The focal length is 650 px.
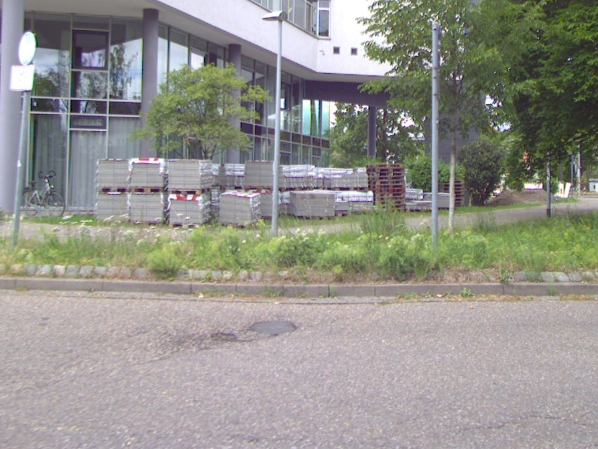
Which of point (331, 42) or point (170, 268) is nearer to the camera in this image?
point (170, 268)

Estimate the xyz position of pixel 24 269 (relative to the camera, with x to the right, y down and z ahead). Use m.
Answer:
(-3.16, 0.49, 7.56)

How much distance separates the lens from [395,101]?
1257 cm

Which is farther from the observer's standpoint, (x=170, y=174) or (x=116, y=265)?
(x=170, y=174)

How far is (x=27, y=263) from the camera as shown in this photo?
301 inches

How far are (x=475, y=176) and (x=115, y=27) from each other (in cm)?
1766

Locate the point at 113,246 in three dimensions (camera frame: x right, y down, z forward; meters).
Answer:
(-2.26, 0.25, 8.03)

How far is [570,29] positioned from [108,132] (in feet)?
50.0

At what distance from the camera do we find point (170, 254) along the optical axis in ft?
24.6

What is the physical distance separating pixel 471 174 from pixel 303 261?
25.2 m

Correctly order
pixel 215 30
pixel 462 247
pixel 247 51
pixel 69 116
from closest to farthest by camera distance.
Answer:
pixel 462 247
pixel 69 116
pixel 215 30
pixel 247 51

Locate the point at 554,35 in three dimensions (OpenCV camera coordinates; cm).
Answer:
(481, -341, 1209)

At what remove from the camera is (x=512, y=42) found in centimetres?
1085

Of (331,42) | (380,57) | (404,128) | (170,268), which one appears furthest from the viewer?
(404,128)

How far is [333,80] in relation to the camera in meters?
33.5

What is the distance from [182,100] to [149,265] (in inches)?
372

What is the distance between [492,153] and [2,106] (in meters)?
22.6

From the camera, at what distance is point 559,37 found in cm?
1190

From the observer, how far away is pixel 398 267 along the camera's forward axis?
295 inches

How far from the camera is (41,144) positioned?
21.5m

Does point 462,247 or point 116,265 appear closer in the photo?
point 116,265

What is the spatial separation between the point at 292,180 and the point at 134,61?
6796mm

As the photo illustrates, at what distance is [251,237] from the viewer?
9.92 metres
